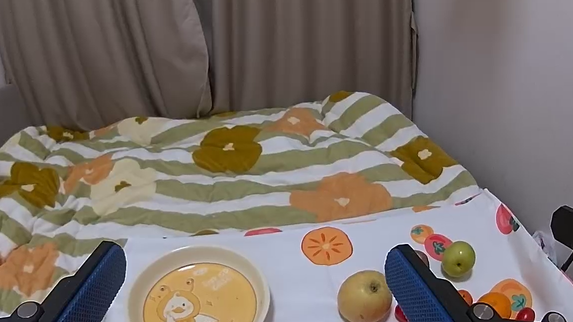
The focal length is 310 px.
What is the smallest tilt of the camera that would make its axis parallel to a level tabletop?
31 degrees
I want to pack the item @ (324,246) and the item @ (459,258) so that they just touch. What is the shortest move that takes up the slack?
14.5 centimetres
